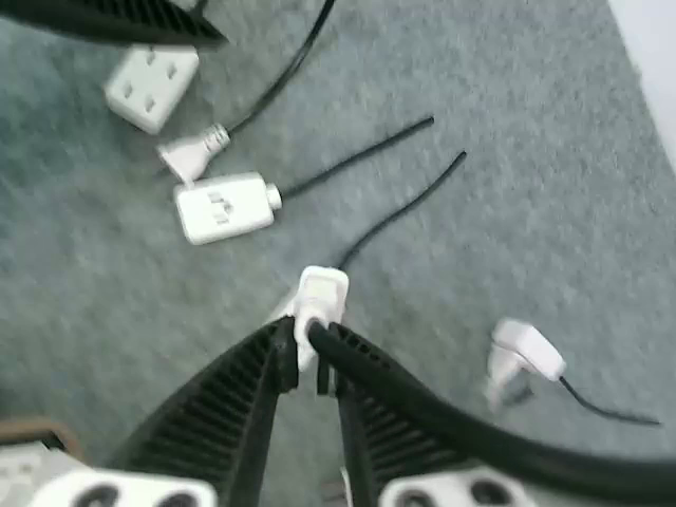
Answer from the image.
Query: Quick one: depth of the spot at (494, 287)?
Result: 34.4 cm
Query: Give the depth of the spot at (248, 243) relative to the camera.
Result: 29.1 cm
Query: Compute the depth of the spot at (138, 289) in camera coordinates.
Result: 26.9 cm
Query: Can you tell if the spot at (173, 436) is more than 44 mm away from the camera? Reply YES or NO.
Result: YES
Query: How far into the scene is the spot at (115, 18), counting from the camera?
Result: 15.6 cm
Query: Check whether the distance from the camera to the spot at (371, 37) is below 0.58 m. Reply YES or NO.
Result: YES
